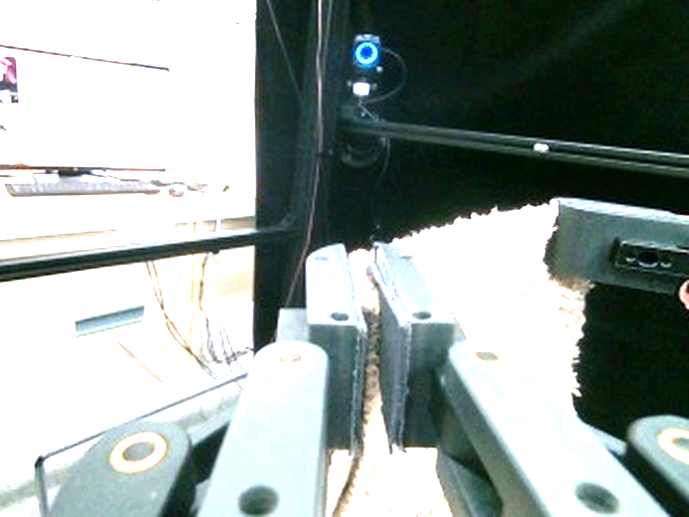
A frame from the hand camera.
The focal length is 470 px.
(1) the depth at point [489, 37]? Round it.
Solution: I'd estimate 111 cm.
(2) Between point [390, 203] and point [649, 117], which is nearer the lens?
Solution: Going with point [649, 117].
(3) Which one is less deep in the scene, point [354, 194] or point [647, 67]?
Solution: Pretty sure it's point [647, 67].
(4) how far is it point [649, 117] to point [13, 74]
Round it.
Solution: About 161 cm.
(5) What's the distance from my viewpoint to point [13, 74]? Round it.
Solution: I'd estimate 128 cm.
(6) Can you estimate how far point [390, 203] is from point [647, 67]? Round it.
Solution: About 67 cm.
